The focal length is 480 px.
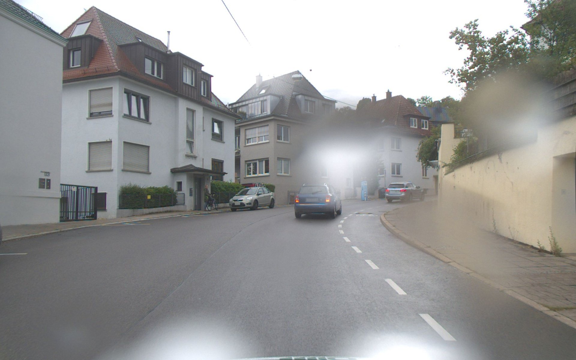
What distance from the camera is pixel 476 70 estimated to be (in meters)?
14.0

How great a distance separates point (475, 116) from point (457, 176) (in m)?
2.50

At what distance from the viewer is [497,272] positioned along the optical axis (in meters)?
8.29

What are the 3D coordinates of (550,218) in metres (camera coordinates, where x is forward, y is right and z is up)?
(10.36, 5.51, -0.85)

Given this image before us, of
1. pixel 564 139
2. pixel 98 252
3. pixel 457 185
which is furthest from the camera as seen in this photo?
pixel 457 185

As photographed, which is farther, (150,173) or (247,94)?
(247,94)

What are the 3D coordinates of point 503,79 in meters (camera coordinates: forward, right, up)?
(14.44, 6.29, 2.77)

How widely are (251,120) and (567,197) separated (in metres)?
38.9

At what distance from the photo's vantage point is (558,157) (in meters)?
10.2

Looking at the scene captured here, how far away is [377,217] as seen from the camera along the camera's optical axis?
67.5 ft

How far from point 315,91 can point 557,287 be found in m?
47.4

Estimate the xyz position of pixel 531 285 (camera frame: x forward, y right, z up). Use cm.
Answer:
(716, 353, -152)

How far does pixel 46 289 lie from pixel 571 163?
33.1ft

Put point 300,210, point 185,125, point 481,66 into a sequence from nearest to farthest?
point 481,66 < point 300,210 < point 185,125

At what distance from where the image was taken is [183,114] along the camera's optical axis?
109 feet

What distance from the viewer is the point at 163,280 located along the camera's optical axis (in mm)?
7515

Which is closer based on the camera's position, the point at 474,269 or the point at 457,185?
the point at 474,269

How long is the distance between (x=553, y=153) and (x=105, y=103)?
980 inches

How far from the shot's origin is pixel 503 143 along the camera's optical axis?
13.2 meters

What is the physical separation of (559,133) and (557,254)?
2.40 m

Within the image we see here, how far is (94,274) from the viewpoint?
27.0 ft

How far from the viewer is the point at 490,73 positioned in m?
15.1
